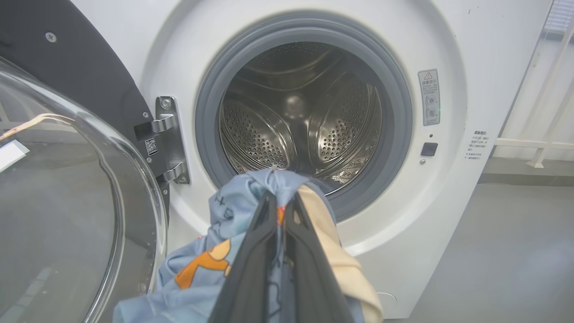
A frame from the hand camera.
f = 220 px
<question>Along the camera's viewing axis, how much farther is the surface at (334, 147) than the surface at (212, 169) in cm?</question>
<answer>28.1</answer>
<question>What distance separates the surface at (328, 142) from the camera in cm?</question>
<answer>61.3</answer>
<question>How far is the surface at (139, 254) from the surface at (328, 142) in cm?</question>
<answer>49.8</answer>
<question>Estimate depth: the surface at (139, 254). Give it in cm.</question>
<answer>20.6</answer>
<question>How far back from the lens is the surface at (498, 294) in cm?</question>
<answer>58.0</answer>
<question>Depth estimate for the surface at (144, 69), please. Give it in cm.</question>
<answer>26.6</answer>
